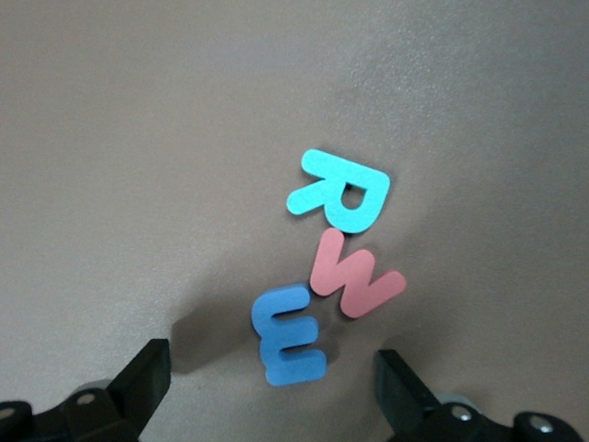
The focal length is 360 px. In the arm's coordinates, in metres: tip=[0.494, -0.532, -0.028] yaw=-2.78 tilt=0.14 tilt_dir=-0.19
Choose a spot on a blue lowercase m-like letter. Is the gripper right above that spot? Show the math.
Blue lowercase m-like letter: pixel (295, 367)
Spot straight below the gripper: (275, 359)
Error right in the picture ≈ 0.014 m
Error up in the picture ≈ 0.008 m (as if seen from straight overhead; perspective puts the point's pixel below the landing spot)
Picture right, in the arm's axes = (cos(yaw), sin(yaw)) = (cos(-2.78), sin(-2.78)) = (-0.935, -0.354)
Picture up, in the arm's axes = (-sin(yaw), cos(yaw)) = (0.354, -0.935)
Move = error right × picture right + error up × picture up = 0.014 × (-0.935, -0.354) + 0.008 × (0.354, -0.935) = (-0.010, -0.012) m
New position = tip + move = (0.494, -0.532) + (-0.010, -0.012) = (0.484, -0.544) m
Length of the move = √((-0.010)² + (-0.012)²) = 0.016 m
Lined up (within 0.02 m)? 0.016 < 0.02, so yes
